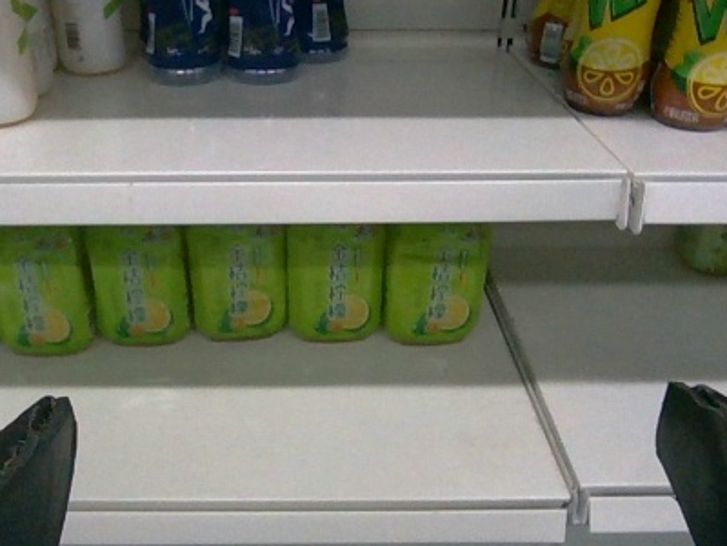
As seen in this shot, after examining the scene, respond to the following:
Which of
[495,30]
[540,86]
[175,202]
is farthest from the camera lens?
[495,30]

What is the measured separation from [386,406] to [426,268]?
13.4 cm

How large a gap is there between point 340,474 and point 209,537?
0.387 ft

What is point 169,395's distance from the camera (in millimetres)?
678

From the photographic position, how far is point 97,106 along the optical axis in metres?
0.59

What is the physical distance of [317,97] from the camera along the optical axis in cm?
63.3

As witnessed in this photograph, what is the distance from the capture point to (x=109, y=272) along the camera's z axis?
2.198 feet

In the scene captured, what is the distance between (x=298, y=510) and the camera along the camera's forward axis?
23.25 inches

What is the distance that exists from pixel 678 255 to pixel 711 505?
0.90 m

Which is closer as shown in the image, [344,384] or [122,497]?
[122,497]

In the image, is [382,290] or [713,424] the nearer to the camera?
[713,424]

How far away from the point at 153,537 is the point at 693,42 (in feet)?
1.86

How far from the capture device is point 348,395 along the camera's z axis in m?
0.69

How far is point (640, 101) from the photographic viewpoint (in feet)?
2.13

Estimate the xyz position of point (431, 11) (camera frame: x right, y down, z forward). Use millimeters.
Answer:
(71, -278, 779)

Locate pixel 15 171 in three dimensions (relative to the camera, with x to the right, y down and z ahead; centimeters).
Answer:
(-23.7, -6.9, 47.6)

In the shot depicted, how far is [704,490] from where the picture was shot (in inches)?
3.81

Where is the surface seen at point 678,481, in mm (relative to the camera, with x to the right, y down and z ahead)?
(42, 28, 103)

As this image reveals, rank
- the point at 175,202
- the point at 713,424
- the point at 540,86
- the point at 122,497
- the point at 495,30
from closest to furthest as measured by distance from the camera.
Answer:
the point at 713,424
the point at 175,202
the point at 122,497
the point at 540,86
the point at 495,30

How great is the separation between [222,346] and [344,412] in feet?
0.49

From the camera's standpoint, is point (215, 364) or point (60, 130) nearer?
point (60, 130)

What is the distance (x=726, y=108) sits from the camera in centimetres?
58.1

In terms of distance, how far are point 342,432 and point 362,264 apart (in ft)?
0.52
